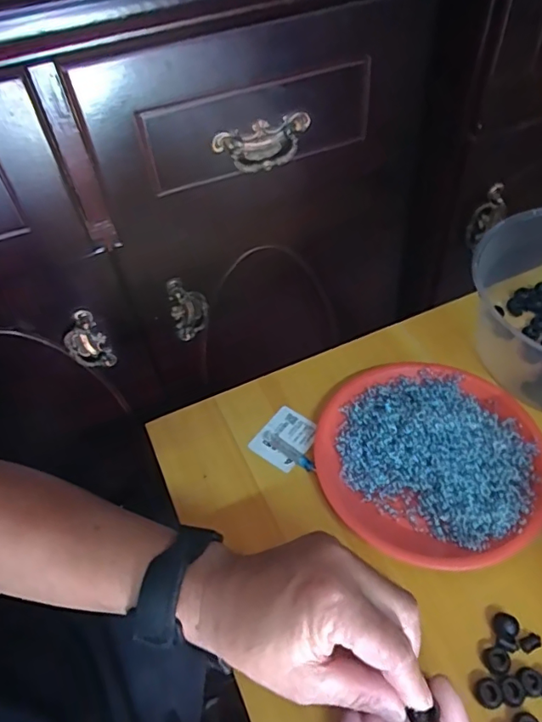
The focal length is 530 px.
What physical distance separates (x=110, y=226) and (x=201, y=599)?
34.8 centimetres

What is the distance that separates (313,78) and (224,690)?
76.3 cm

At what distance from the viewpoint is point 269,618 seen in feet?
0.92

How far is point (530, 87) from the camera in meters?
0.47

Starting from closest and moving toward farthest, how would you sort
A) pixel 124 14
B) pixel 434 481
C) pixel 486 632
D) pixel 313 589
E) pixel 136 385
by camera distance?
1. pixel 313 589
2. pixel 124 14
3. pixel 486 632
4. pixel 434 481
5. pixel 136 385

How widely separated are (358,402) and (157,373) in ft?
0.85

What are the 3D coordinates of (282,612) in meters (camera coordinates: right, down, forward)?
(0.006, 0.132, 0.278)

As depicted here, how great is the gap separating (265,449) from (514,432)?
222 mm

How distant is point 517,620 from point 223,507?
9.67 inches

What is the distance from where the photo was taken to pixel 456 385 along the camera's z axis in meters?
0.50

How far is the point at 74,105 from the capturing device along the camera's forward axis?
0.40 metres

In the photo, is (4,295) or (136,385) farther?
(136,385)

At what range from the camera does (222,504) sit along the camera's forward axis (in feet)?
1.55

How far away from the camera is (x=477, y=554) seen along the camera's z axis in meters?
0.40

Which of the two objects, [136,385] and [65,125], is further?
[136,385]

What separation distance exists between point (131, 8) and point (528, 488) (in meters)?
0.46

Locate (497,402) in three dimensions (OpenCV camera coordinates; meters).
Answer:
(0.209, 0.038, 0.486)

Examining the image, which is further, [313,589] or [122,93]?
[122,93]

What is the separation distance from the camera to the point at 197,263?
555mm

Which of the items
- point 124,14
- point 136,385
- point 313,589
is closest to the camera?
point 313,589

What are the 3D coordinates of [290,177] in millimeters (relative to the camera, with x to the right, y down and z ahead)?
(18, -174, 497)

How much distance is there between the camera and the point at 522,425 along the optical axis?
1.535 feet

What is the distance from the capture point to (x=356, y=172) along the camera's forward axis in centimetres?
53.0
